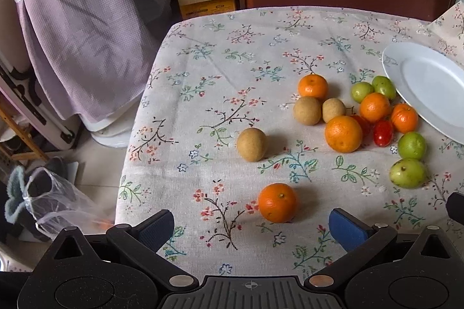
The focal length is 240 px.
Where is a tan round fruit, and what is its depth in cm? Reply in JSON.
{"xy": [252, 141], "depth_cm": 19.5}
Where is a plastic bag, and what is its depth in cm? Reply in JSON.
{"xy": [56, 204], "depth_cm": 39.0}
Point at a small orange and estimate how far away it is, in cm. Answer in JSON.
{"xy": [312, 85], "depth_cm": 22.9}
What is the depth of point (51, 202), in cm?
37.8
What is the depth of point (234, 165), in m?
0.207
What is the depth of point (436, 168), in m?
0.194
